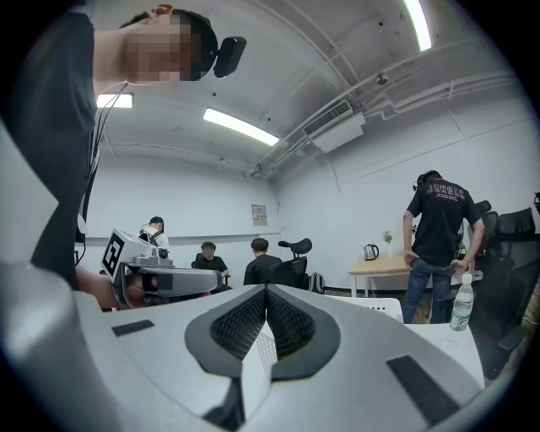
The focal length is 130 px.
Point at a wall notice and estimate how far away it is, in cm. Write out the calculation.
Pixel: (257, 215)
Edge pixels: (259, 205), (259, 226)
Size in the image = 226 - 205 = 21 px
Physical size ≈ 57.9 cm
Depth = focal length * physical size / size in the image = 130 * 57.9 / 21 = 358.4 cm
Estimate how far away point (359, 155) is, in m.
2.052
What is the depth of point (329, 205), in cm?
261.2
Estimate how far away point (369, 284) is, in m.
1.870
